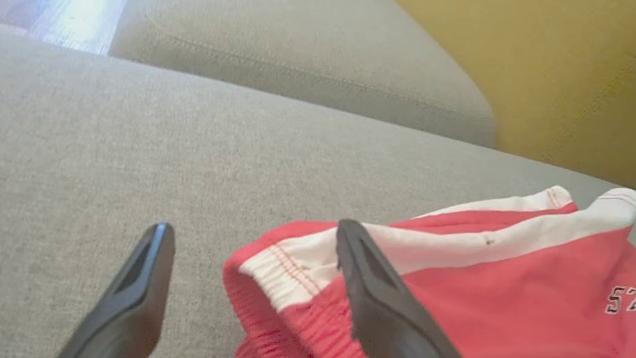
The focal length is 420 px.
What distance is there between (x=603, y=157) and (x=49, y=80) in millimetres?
721

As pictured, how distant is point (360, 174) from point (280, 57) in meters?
0.283

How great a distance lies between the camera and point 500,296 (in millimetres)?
209

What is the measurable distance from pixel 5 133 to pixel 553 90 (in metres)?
0.692

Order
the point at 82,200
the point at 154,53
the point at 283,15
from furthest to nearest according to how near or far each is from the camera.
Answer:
1. the point at 283,15
2. the point at 154,53
3. the point at 82,200

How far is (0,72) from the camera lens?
0.768 ft

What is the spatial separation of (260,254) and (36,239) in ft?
0.319

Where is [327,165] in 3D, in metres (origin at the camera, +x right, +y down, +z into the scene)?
(0.006, -0.009, 0.281)

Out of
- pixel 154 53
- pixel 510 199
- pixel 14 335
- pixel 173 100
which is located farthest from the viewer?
pixel 154 53

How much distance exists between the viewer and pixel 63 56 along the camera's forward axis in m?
0.275

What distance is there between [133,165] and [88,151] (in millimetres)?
25

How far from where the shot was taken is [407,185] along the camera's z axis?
299 millimetres

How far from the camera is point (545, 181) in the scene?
1.336ft

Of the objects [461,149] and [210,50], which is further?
[210,50]

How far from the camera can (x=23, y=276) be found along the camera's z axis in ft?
0.459

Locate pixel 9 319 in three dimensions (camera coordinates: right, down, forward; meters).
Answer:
(-0.107, 0.049, 0.127)

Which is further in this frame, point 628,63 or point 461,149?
point 628,63

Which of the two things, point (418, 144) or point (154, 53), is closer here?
point (418, 144)

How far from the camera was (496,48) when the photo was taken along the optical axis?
30.09 inches

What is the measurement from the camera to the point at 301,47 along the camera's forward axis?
0.540 m

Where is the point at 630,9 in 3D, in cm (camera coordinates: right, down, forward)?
(39.5, -21.5, 58.6)

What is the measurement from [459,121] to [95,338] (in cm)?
63.0

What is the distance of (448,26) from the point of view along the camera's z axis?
889 millimetres
